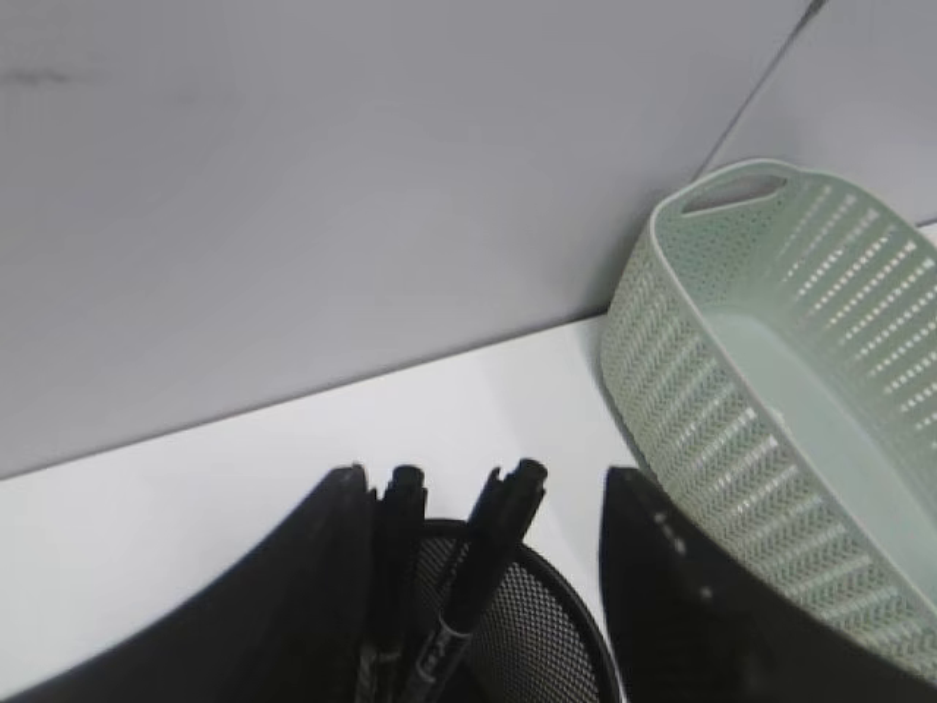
Q: From the wrist camera's view, toward which side should the basket seen at (x=769, y=340) be moved to get in line with the gripper?
A: left
Q: Consider the basket seen at (x=769, y=340). Is the black pen seen at (x=505, y=508) to its right or its left in the image?
A: left
Q: Left or right: which way does the pen holder seen at (x=538, y=651) travel to reach the basket seen at (x=769, y=340) in this shot?
A: right
Q: Tell me: is the pen holder seen at (x=538, y=651) closer to or farther from the camera than the basket seen at (x=769, y=340)?
A: closer
